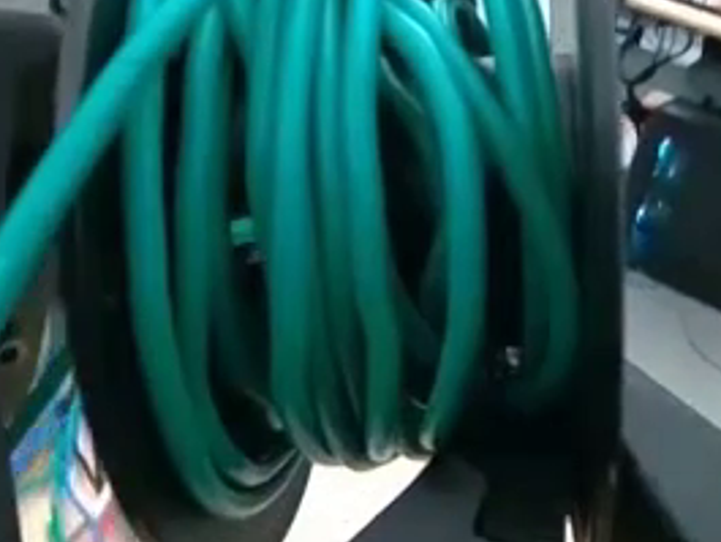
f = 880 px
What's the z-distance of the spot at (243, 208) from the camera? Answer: 90mm.
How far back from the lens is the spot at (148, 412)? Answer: 91mm.
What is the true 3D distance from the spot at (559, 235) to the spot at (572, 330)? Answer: 9mm.
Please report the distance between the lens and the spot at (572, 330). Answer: 83mm.
